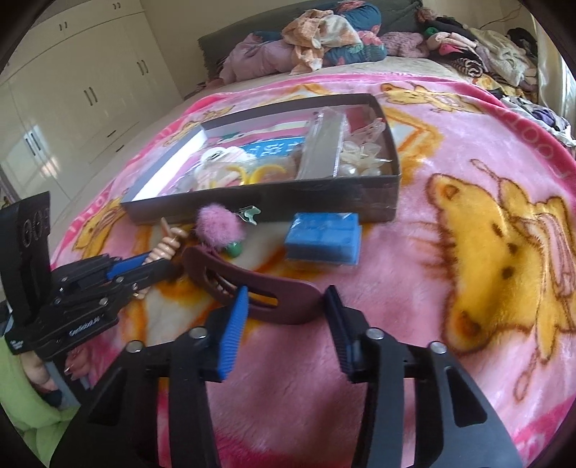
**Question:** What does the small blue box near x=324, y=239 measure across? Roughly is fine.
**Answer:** It's about 4 cm across.

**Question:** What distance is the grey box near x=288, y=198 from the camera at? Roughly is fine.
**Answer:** Around 15 cm.

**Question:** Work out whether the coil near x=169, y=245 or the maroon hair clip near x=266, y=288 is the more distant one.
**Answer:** The coil lies farther out.

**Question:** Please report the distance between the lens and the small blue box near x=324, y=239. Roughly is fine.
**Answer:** I'd estimate 12 cm.

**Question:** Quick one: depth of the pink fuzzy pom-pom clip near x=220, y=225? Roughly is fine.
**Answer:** The pink fuzzy pom-pom clip near x=220, y=225 sits about 15 cm away.

